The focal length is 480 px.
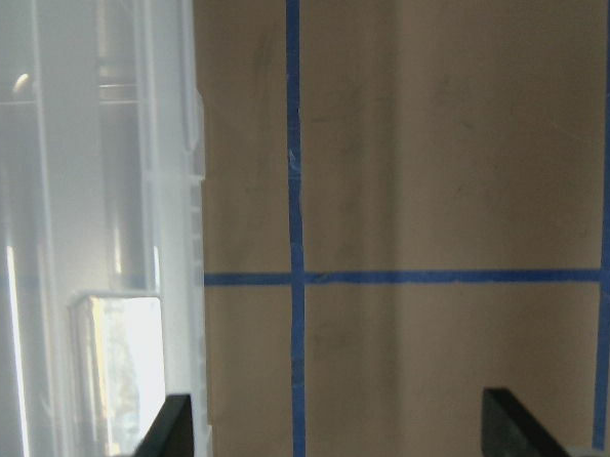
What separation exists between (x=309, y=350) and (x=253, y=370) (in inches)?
1.83

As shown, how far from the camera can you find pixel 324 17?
1.154 ft

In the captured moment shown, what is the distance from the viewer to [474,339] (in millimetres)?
374

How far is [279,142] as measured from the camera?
0.36 m

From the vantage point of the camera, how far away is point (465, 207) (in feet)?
1.20

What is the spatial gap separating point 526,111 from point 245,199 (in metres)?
0.22

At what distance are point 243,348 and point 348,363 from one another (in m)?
0.08

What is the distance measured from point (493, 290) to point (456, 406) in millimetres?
97

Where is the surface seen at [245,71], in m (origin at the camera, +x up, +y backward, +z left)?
(0.117, -0.355, 0.044)

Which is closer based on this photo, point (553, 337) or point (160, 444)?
point (160, 444)

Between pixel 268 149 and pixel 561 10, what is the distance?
23.9 centimetres

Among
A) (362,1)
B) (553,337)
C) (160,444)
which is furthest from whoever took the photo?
(553,337)

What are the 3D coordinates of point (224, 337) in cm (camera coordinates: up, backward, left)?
(-8.6, -37.3, 6.4)

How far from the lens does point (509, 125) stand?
1.182 feet

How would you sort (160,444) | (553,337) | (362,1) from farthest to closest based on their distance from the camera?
(553,337), (362,1), (160,444)

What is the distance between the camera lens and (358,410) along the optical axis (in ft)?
1.24

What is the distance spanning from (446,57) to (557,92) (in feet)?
0.29

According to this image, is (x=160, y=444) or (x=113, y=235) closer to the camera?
(x=160, y=444)

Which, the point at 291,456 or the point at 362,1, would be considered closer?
the point at 362,1

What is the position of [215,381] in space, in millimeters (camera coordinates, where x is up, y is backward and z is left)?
(-121, -377, 71)

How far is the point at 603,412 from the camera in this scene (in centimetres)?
37.9

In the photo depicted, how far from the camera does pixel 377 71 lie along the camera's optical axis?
0.36m

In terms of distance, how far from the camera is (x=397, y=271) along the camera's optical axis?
1.213ft
